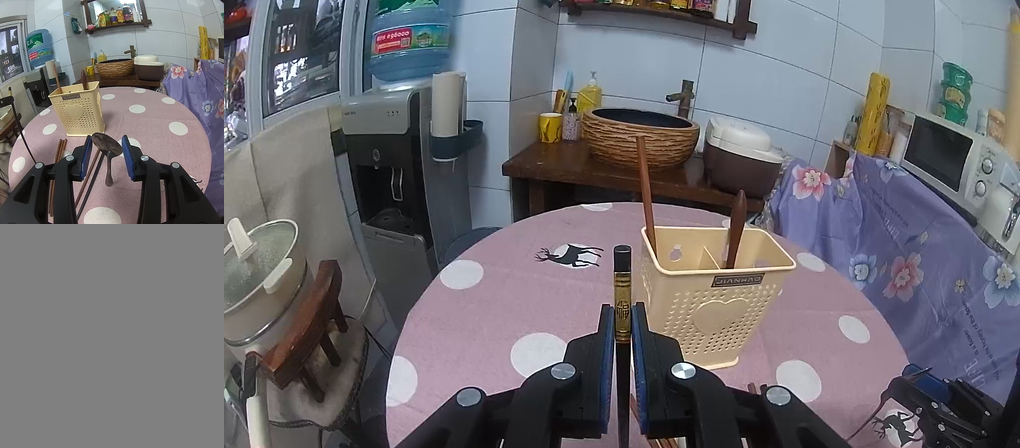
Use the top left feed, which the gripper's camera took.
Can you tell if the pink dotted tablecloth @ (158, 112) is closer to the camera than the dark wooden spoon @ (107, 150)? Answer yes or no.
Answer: No
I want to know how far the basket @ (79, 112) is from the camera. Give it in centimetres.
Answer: 27.9 centimetres.
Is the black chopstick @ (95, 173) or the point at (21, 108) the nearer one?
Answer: That would be the black chopstick @ (95, 173).
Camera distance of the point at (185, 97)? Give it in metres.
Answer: The depth is 0.620 metres.
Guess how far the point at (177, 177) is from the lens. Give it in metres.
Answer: Somewhere near 0.052 metres.
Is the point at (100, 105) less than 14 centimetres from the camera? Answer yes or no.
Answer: No
